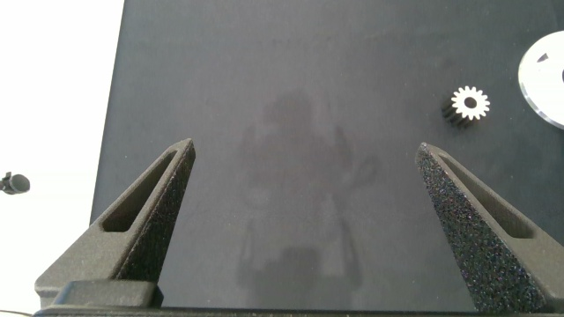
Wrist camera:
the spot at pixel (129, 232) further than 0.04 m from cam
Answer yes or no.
yes
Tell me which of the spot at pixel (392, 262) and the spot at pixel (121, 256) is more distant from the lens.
spot at pixel (392, 262)
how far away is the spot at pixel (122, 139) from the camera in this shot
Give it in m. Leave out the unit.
0.364
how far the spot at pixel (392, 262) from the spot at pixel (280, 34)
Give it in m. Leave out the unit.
0.322
